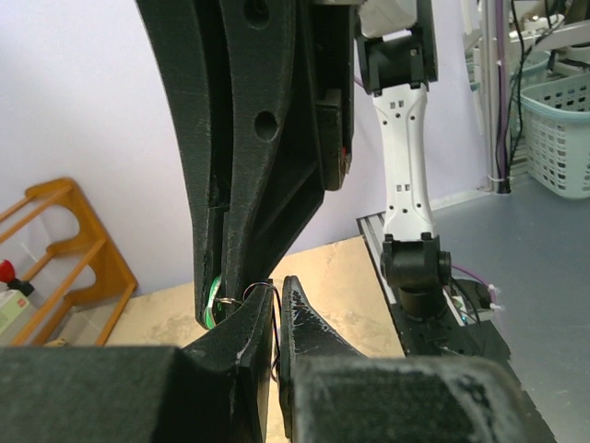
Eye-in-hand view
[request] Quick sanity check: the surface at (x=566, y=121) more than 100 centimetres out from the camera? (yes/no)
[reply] no
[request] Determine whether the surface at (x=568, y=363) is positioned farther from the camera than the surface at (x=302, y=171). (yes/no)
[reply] yes
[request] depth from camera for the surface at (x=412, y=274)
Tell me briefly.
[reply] Roughly 45.8 centimetres.
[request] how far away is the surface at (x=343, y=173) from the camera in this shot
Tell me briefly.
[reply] Approximately 16.8 centimetres.
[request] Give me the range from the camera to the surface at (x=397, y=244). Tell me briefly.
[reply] Close to 46.1 centimetres.
